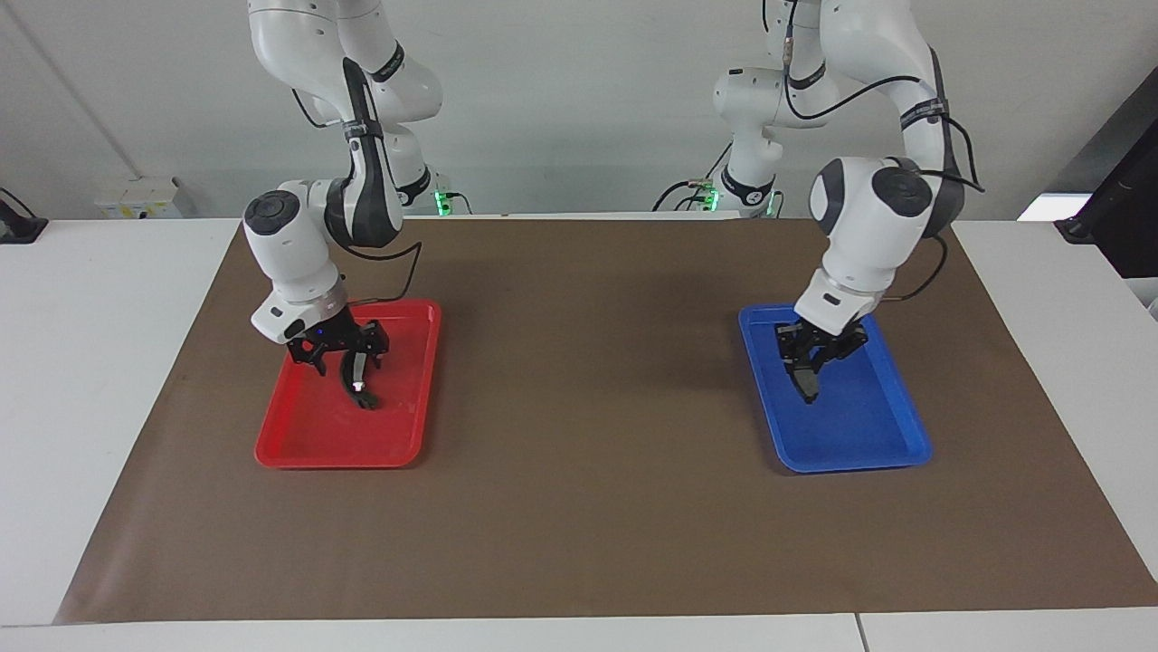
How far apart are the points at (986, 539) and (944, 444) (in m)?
0.156
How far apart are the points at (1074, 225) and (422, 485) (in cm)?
150.9
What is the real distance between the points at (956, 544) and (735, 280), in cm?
58.2
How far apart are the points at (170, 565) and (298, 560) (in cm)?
18.2
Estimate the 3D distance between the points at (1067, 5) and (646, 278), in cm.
148.6
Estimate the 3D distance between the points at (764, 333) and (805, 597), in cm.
46.3
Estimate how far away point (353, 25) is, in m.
0.950
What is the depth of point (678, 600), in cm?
79.7
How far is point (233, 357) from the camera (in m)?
1.019
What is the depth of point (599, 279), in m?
1.146
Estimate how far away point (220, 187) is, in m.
1.898
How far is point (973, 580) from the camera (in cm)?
82.3
